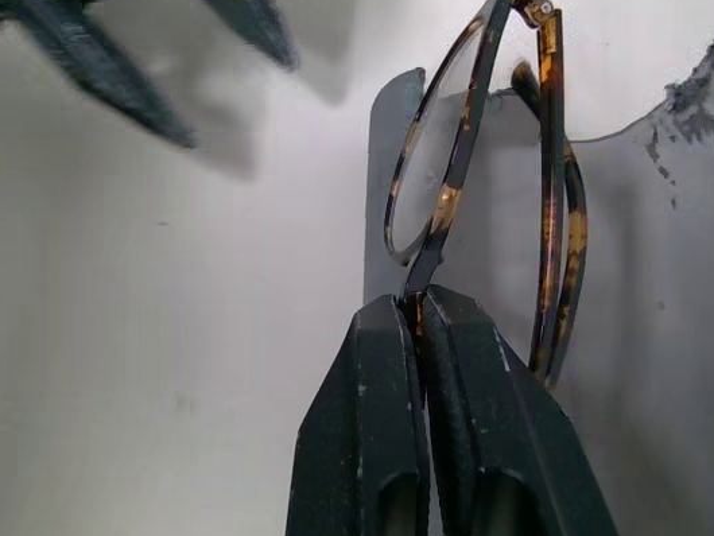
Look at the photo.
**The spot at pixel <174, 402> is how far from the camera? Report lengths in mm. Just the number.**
150

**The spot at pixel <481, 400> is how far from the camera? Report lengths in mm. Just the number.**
64

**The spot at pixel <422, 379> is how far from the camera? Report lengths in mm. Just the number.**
78

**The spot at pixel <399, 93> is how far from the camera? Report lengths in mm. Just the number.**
189

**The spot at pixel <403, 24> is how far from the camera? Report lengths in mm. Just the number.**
203

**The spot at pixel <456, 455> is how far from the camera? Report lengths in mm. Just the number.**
63

